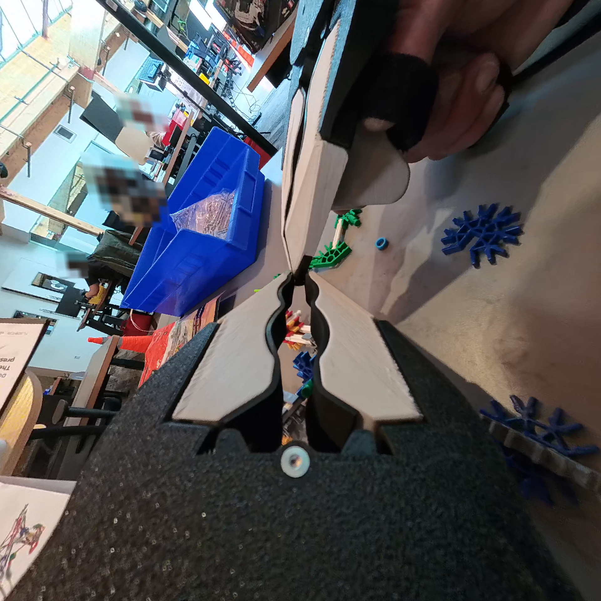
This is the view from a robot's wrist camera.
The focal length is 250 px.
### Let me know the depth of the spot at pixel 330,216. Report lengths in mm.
About 263 millimetres.

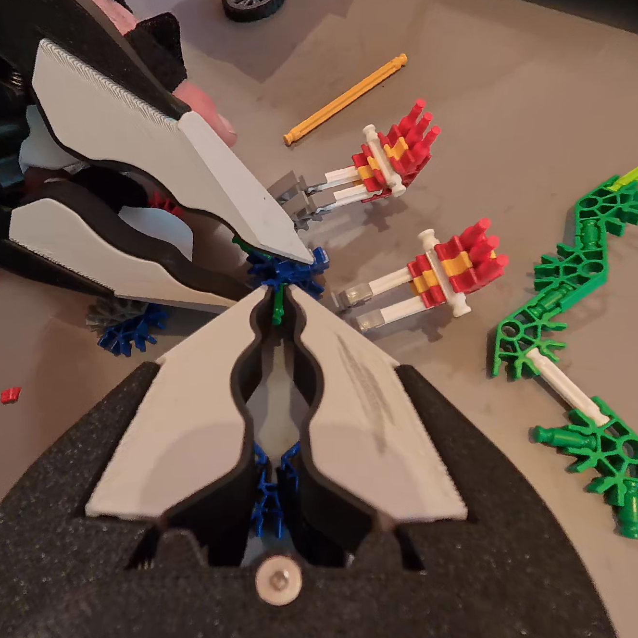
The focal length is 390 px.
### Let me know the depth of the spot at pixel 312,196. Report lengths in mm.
About 167 millimetres.

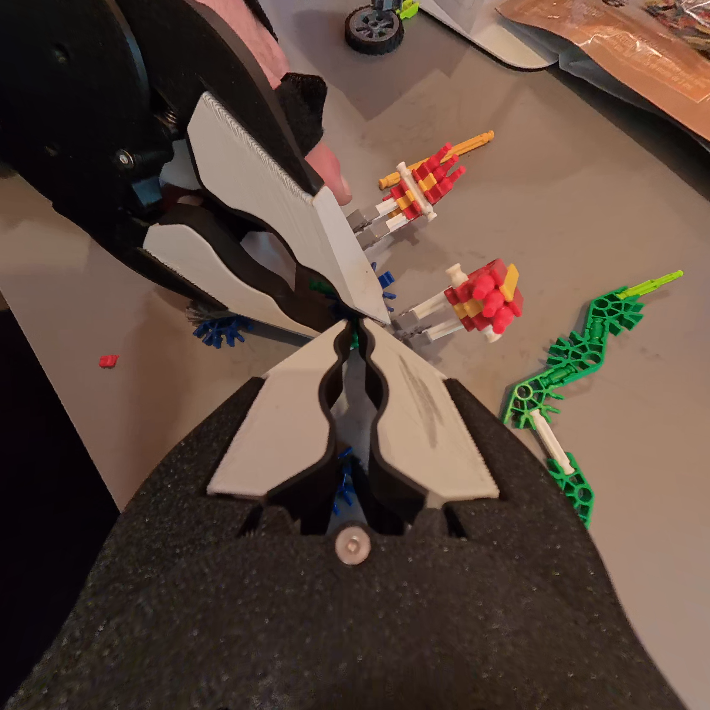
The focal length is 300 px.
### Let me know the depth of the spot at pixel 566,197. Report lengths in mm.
About 194 millimetres.

